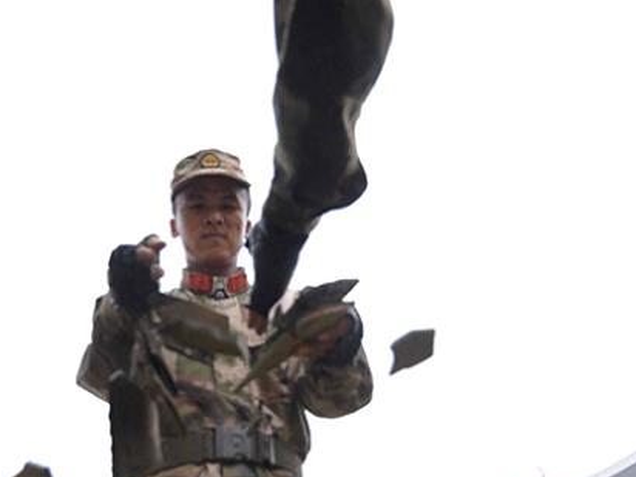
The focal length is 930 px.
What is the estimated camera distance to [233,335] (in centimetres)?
209

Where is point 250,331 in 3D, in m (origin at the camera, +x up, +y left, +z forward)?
(-0.25, 0.19, 2.54)

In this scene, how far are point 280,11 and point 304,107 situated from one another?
17 cm

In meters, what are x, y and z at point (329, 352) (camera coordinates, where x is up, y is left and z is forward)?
(-0.30, -0.03, 2.41)

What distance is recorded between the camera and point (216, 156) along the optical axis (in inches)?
114

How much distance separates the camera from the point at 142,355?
98.9 inches

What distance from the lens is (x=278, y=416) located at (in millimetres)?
2466

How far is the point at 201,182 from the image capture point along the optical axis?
9.43 feet

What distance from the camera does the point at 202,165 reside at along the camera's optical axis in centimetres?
288

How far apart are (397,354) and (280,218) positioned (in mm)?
577

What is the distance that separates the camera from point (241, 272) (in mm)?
2889

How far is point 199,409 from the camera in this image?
2394mm

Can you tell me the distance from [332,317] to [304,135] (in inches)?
23.6

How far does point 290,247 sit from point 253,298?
0.85ft

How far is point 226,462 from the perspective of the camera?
7.20ft

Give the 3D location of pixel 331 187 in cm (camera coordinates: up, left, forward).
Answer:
(9, -2, 178)
